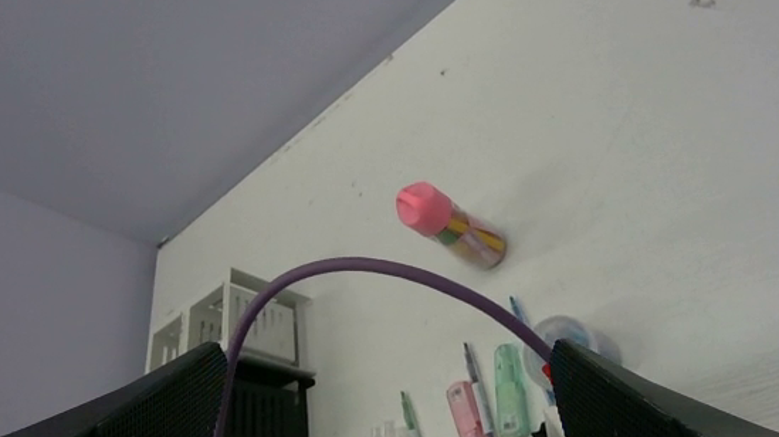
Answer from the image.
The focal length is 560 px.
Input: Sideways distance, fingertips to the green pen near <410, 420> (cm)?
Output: 2.1 cm to the right, more or less.
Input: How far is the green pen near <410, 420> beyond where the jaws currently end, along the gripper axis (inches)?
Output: 6.7 in.
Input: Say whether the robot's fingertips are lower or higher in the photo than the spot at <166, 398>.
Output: In the photo, the robot's fingertips appear higher than the spot at <166, 398>.
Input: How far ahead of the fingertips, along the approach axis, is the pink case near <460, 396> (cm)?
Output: Around 16.9 cm to go.
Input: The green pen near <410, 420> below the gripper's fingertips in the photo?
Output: Yes.
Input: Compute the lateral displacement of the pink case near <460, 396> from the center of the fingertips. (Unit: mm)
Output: My estimate is 67 mm to the right.
